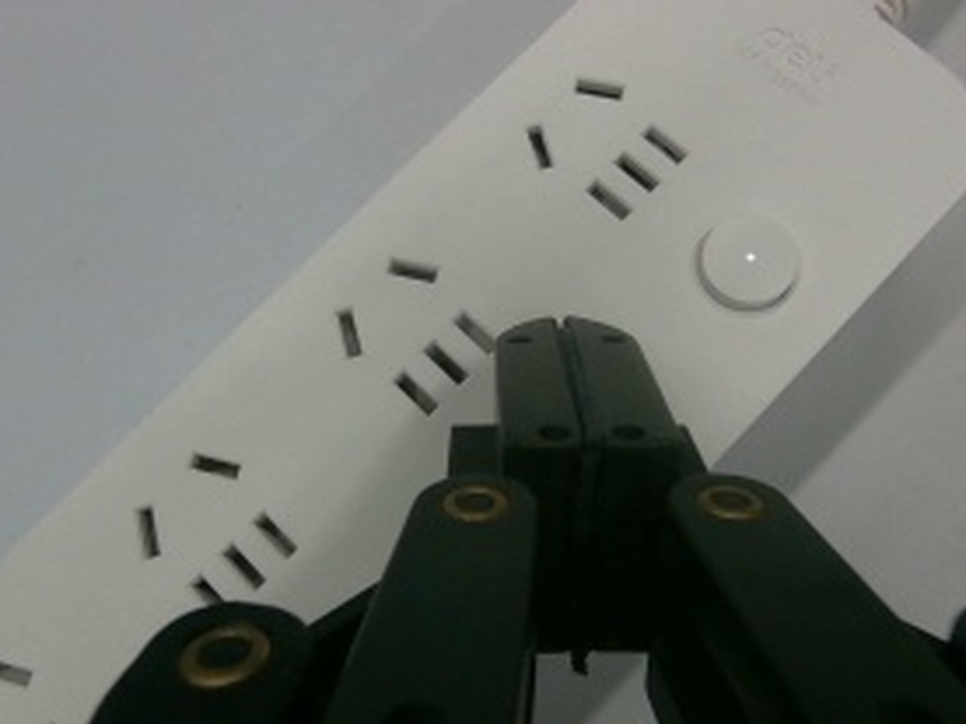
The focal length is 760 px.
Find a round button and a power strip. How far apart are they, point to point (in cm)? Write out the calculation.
Round button: at (747, 250), depth ≈ 11.3 cm
Power strip: at (684, 183), depth ≈ 11.7 cm
Gap across the image ≈ 1.4 cm
Depth gap = 11.7 - 11.3 = 0.4 cm
Straight-line distance = √(gap across the image² + depth gap²) = √(1.4² + 0.4²) = 1.5 cm
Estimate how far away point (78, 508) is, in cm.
11.3
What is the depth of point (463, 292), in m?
0.116
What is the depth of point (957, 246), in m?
0.142
